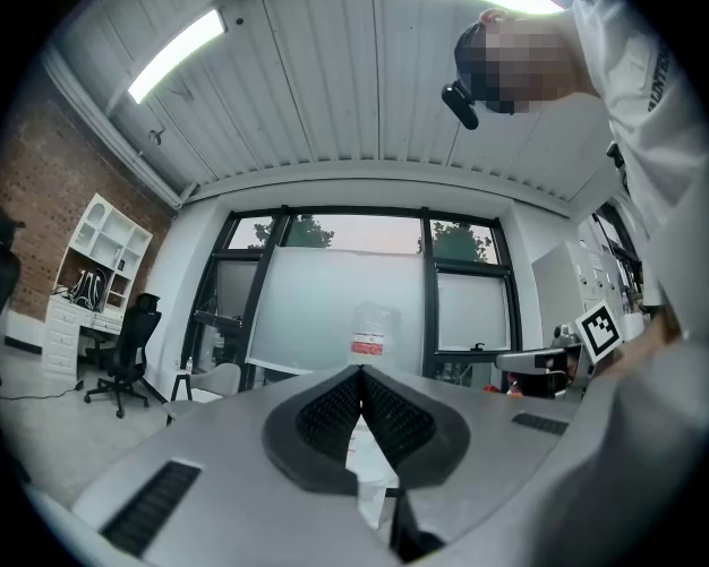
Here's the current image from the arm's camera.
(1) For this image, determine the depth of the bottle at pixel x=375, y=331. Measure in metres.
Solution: 0.81 metres
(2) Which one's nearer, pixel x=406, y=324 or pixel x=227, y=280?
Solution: pixel x=406, y=324
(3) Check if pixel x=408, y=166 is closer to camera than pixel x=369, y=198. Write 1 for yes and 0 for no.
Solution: 1
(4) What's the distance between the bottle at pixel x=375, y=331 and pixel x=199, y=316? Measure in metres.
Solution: 2.05 metres
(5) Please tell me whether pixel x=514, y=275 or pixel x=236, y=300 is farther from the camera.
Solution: pixel x=236, y=300
